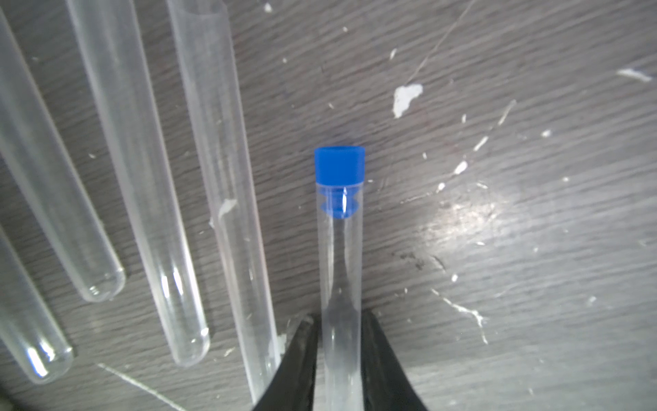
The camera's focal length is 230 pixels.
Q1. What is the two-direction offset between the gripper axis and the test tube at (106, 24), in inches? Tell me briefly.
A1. 2.9 inches left and 4.0 inches up.

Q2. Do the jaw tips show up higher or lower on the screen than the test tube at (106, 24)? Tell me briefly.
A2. The jaw tips are lower in the picture.

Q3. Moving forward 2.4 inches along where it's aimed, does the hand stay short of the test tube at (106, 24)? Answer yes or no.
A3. No.

